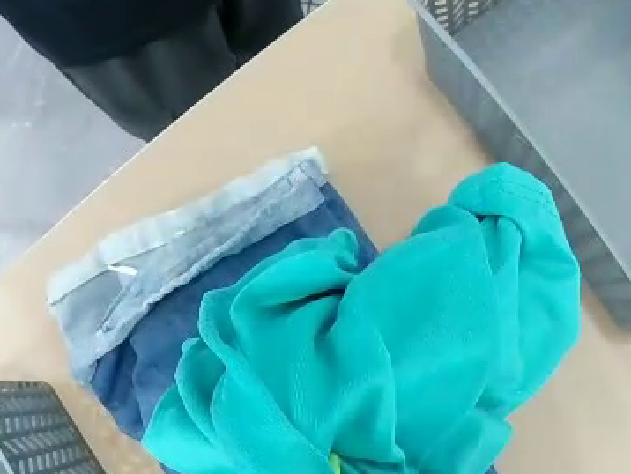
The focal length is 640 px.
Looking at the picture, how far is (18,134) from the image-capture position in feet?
5.169

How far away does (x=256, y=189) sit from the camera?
49.0 centimetres

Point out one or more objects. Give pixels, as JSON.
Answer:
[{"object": "teal fabric", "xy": [392, 342]}]

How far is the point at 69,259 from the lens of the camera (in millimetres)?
539

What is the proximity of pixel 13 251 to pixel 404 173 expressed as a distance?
52.37 inches

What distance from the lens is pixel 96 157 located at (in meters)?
1.523

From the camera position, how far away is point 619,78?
478 millimetres

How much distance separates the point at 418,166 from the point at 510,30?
0.142 metres

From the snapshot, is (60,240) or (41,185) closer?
(60,240)

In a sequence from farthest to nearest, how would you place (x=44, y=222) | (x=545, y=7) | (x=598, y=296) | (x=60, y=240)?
(x=44, y=222), (x=60, y=240), (x=545, y=7), (x=598, y=296)

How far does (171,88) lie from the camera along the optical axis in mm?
745

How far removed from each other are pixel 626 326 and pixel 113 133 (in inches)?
53.24

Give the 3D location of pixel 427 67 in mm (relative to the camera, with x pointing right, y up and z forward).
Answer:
(89, 135, 492)

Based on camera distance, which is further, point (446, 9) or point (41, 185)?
point (41, 185)

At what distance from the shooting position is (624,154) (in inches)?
18.50

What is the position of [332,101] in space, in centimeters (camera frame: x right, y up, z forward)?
(1.4, 11.2, 51.9)

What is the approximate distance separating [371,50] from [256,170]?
5.50 inches

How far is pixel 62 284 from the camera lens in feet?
1.624
